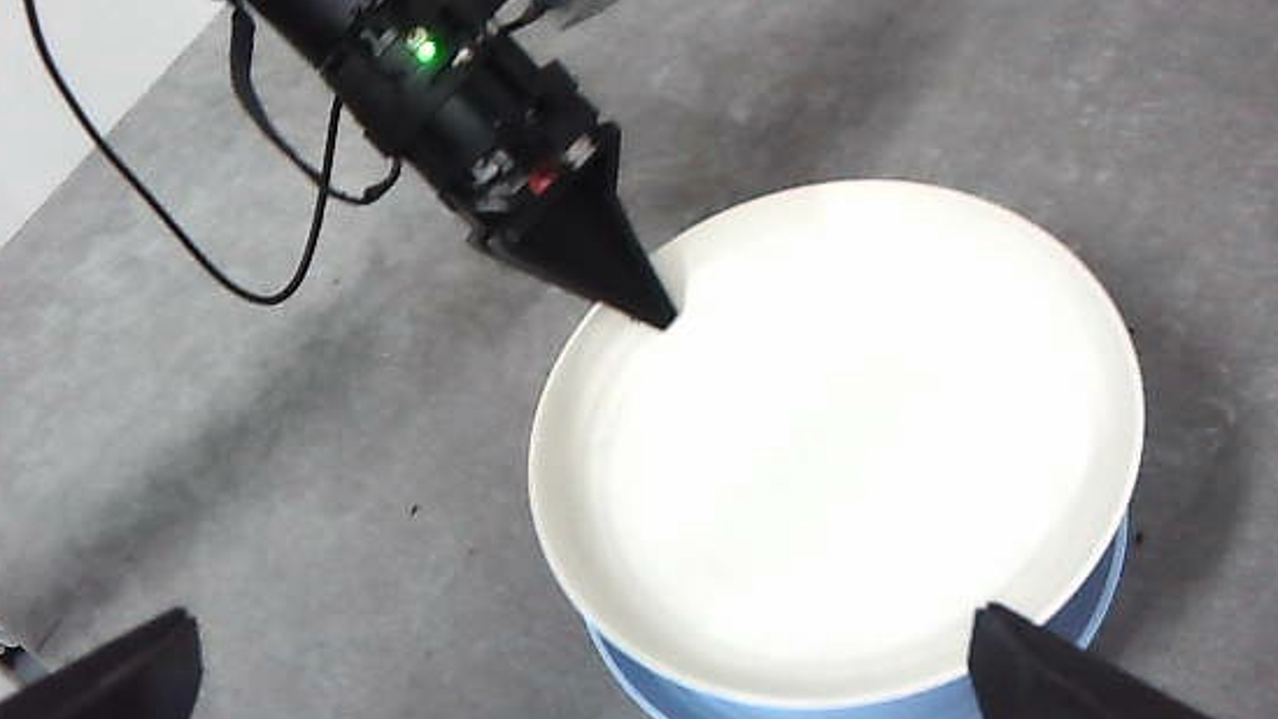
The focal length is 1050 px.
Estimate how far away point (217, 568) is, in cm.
51.9
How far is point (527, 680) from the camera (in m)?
0.420
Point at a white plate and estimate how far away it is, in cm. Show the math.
Pixel: (878, 436)
Edge pixels: (531, 444), (1141, 444)
Span in pixels = 1141 - 531 = 610 px
Physical span ≈ 19.8 cm
Depth = focal length × physical span / span in pixels = 1050 × 19.8 / 610 = 34.1 cm
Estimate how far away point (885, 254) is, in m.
0.389
